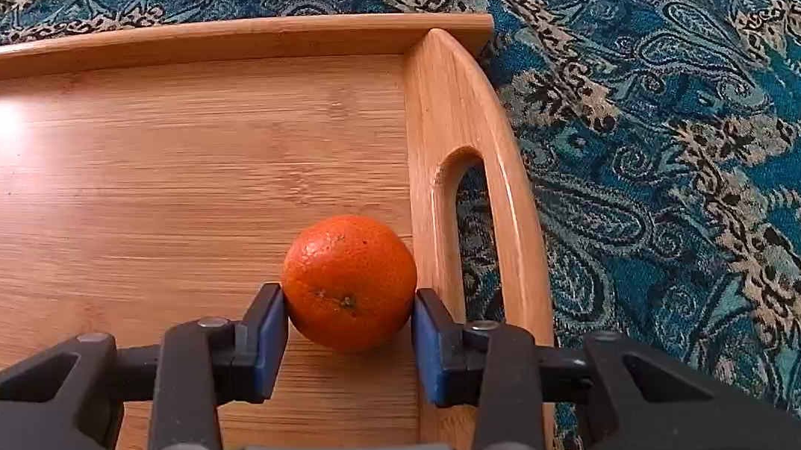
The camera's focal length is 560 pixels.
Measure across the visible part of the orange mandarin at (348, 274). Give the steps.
Physical size ≈ 3.6 cm
Edge pixels: (332, 350), (361, 216)
Size in pixels = √((361 - 332)² + (350 - 216)²) = 137 px
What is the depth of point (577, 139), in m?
0.224
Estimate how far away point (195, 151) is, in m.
0.229
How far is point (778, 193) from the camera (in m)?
0.198
